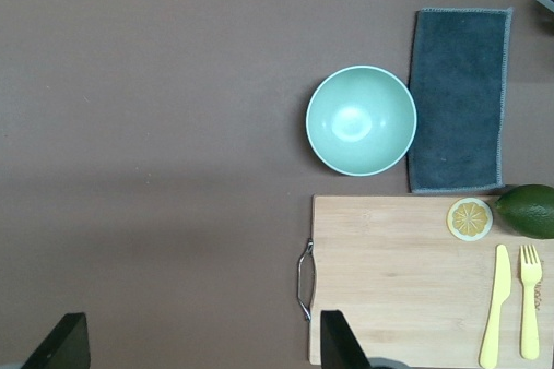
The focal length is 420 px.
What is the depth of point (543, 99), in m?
0.549
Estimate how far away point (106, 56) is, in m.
0.565
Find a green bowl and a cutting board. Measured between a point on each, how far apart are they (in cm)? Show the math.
Green bowl: at (360, 116), depth ≈ 54.9 cm
Cutting board: at (411, 285), depth ≈ 56.8 cm
Offset in the image plane ≈ 23.8 cm
Depth offset = 56.8 − 54.9 = 1.9 cm
Straight-line distance = √(offset in the image plane² + depth offset²) = √(23.8² + 1.9²) = 23.9 cm
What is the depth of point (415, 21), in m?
0.546
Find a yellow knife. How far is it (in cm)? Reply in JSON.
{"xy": [504, 273], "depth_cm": 56.2}
